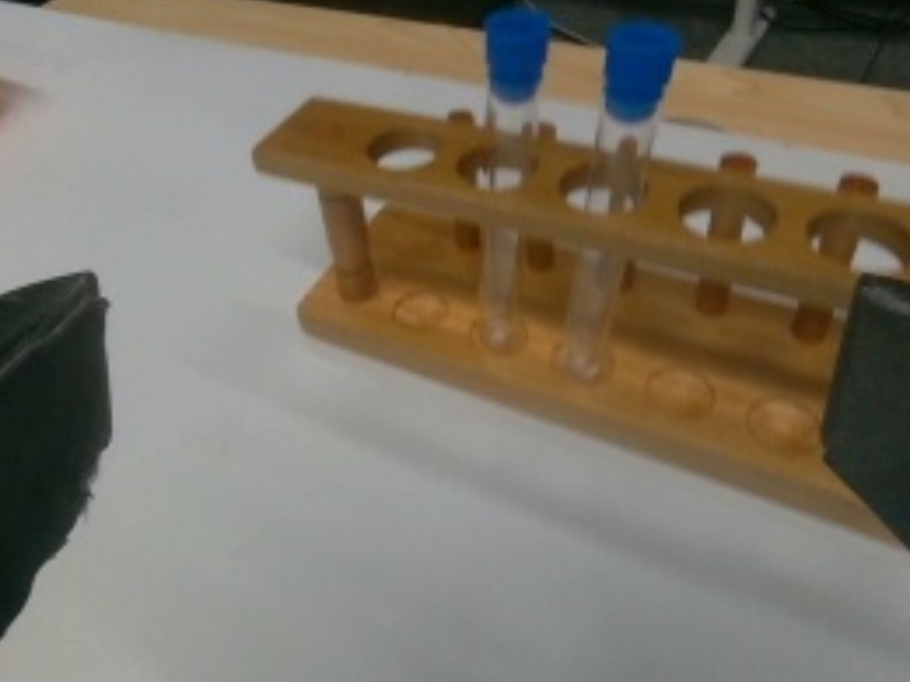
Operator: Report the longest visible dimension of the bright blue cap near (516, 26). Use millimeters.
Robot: 23 millimeters
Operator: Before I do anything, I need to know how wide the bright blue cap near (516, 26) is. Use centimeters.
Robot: 1.4 centimeters
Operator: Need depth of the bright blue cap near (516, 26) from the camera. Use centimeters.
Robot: 18.8 centimeters
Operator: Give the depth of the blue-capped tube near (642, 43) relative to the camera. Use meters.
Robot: 0.173 meters
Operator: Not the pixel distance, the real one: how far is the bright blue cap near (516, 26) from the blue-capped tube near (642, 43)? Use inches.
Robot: 1.2 inches
